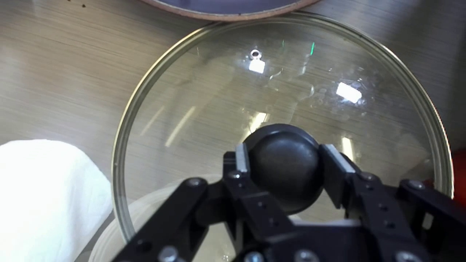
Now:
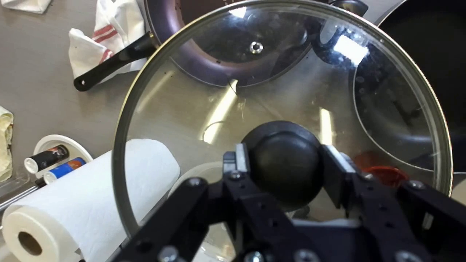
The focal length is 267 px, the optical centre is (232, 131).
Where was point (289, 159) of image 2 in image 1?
moved
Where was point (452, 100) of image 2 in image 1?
out of view
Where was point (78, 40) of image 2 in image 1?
out of view
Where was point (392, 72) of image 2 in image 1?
moved
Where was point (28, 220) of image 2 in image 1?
out of view
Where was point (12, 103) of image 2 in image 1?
out of view
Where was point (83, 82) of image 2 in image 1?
out of view
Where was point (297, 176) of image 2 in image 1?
moved
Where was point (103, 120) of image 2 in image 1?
out of view
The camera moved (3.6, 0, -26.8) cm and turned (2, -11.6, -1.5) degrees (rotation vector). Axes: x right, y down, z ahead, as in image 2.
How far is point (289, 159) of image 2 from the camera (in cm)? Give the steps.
In image 1: it moved, so can't triangulate
Estimated depth ≈ 15.2 cm
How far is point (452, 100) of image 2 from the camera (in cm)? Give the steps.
In image 1: out of view, so can't triangulate
Estimated depth ≈ 43.2 cm
